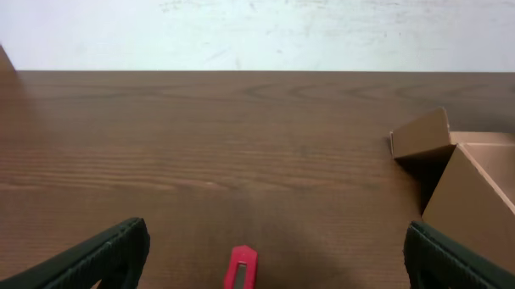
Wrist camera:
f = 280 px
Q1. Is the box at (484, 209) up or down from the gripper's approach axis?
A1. Down

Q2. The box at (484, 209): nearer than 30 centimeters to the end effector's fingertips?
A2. Yes

